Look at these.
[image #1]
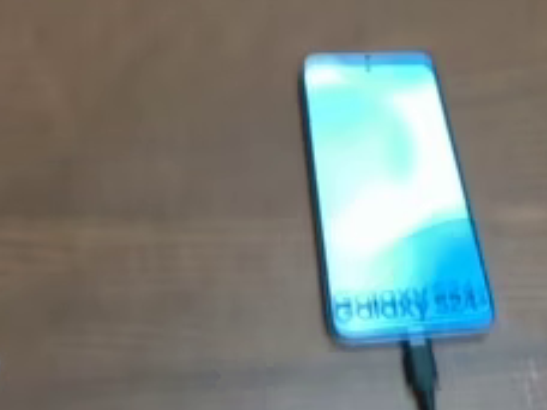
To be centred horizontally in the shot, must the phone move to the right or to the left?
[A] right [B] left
B

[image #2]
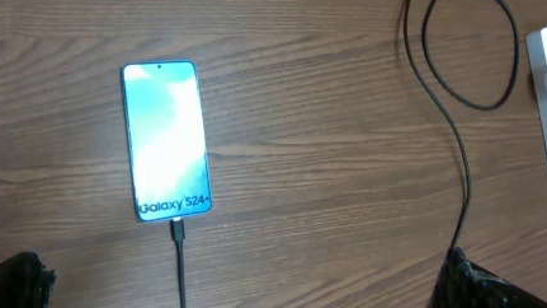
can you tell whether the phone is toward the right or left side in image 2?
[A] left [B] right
A

